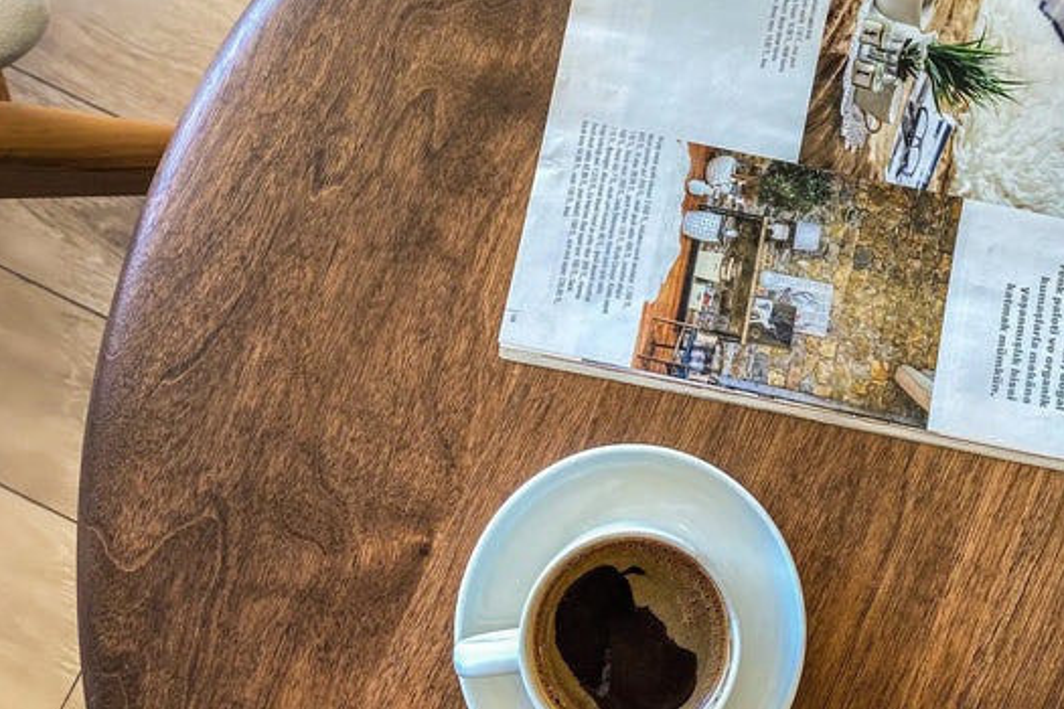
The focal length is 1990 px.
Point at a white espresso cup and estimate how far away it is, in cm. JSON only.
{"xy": [619, 643], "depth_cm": 76.9}
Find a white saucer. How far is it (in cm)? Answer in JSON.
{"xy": [744, 582], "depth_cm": 78.1}
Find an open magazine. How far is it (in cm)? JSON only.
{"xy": [872, 122], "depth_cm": 82.5}
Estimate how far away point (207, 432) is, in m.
0.796
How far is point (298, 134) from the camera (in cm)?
81.3
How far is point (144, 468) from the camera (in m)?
0.793
